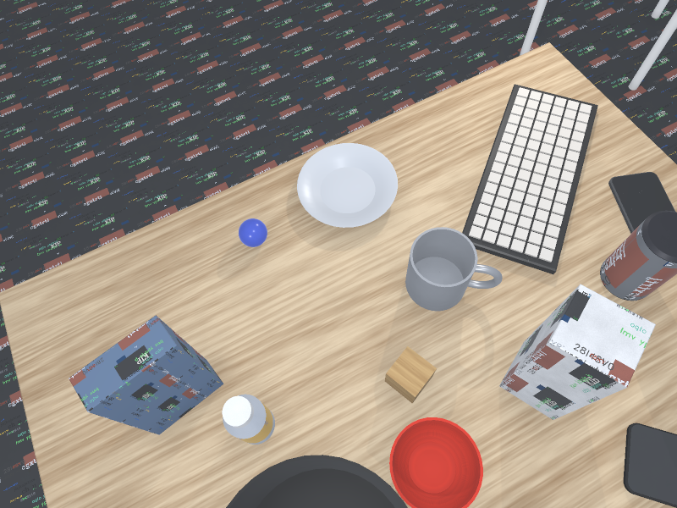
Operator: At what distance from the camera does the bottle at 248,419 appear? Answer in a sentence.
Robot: It's 51.3 cm away.
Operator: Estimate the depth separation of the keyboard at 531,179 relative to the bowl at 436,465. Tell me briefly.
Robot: by 14.6 cm
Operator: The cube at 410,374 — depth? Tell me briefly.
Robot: 58.3 cm, roughly.
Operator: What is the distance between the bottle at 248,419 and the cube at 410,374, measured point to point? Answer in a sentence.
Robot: I'd say 19.0 cm.
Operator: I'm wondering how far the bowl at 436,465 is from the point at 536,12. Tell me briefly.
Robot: Roughly 157.2 cm in a straight line.
